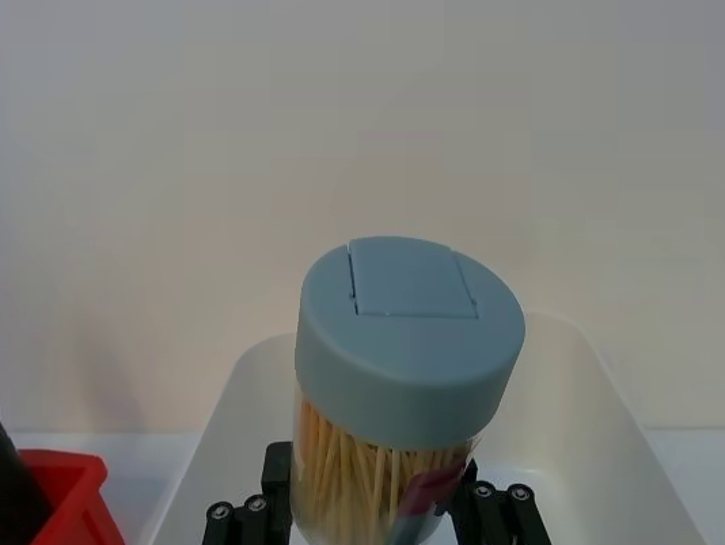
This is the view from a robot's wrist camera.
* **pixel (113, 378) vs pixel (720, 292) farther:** Pixel (113, 378).
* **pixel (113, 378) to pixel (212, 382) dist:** 0.08 m.
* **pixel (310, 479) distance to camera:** 0.12 m.
